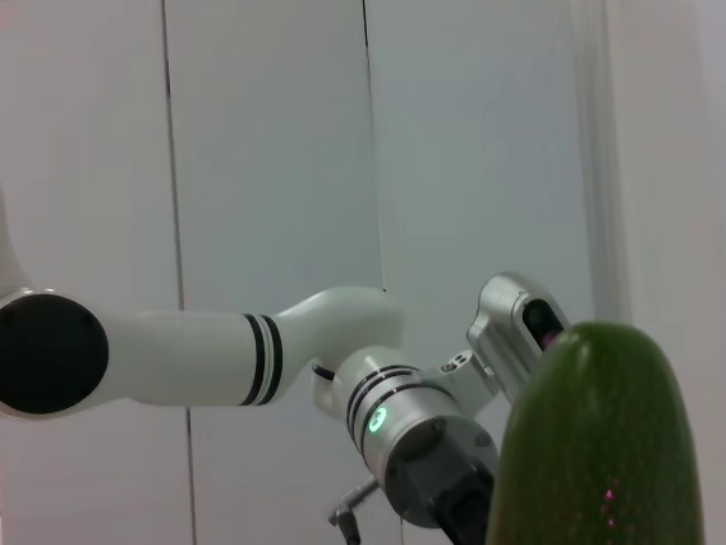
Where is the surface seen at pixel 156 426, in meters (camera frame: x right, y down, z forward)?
(-0.416, 0.312, 1.577)

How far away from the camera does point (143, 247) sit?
1.49 metres

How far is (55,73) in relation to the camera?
1504 mm

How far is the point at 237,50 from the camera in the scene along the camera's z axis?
1.44 metres

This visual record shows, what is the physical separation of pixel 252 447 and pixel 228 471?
70 mm

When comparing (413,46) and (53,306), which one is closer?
(53,306)

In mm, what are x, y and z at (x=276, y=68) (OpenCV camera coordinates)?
(-157, -371, 1425)

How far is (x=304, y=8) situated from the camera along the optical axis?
55.42 inches

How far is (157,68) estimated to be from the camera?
1.47 m

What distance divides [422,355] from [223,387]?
0.88m

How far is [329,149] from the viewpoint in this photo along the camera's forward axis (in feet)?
4.64

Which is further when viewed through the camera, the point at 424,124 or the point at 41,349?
the point at 424,124

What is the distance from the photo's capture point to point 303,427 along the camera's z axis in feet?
5.06

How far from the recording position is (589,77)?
1.26 meters

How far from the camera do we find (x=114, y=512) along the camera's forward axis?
158.7cm

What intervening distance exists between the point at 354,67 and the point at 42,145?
61.8 centimetres

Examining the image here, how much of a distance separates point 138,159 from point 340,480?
2.408 ft

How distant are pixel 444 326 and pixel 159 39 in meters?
0.75

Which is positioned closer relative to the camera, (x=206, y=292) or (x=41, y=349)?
(x=41, y=349)

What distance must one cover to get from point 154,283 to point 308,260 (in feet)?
0.99

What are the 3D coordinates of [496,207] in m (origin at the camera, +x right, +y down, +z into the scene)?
(0.228, -0.110, 1.315)
